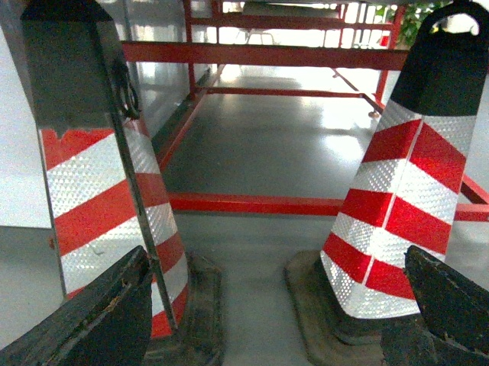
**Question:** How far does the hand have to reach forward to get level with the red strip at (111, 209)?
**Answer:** around 30.1 centimetres

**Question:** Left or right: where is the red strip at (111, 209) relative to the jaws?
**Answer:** left

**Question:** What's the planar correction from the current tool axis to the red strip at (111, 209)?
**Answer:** left by 21.3 centimetres, down by 18.4 centimetres

